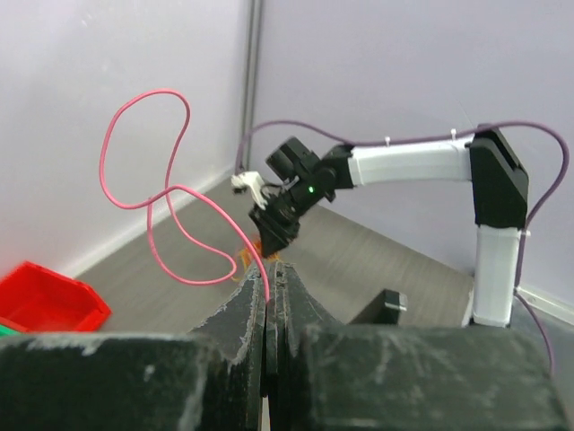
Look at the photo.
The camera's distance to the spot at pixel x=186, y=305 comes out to 77 cm.
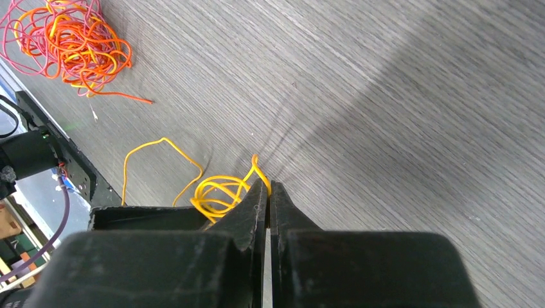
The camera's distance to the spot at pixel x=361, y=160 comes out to 16 cm.
